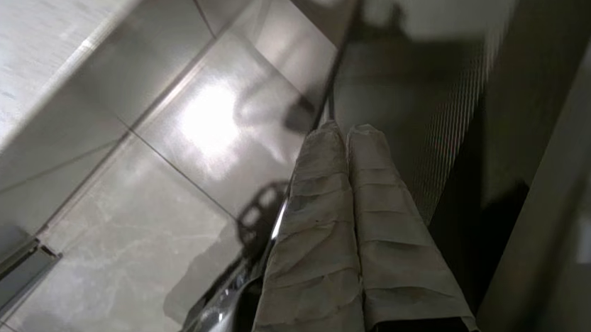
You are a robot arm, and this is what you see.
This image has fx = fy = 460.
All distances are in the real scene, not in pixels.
The straight-line distance between the point at (290, 120) and the point at (37, 100) is 92 centimetres.
Looking through the camera, the point at (52, 242) is about 125 centimetres away.
The distance separating the point at (220, 221) and the point at (52, 242) is roughly 46 centimetres.
From the viewpoint of this photo, the point at (192, 106) is 121 centimetres away.
The distance from the point at (131, 214) to the point at (192, 106) is 34 centimetres.
For the point at (131, 214) versus the point at (37, 100), the deeper object is the point at (131, 214).
